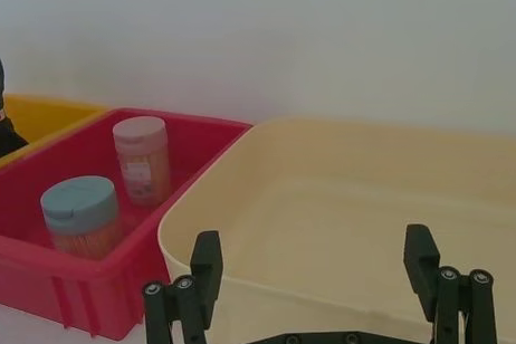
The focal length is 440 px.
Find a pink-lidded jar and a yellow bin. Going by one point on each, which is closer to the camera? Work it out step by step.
Pink-lidded jar: pixel (141, 135), depth ≈ 41.4 cm
Yellow bin: pixel (41, 118), depth ≈ 54.2 cm
Depths: 41.4 < 54.2
Closer: pink-lidded jar
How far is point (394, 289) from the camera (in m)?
0.354
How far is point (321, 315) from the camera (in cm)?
21.0
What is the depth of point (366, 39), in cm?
42.8
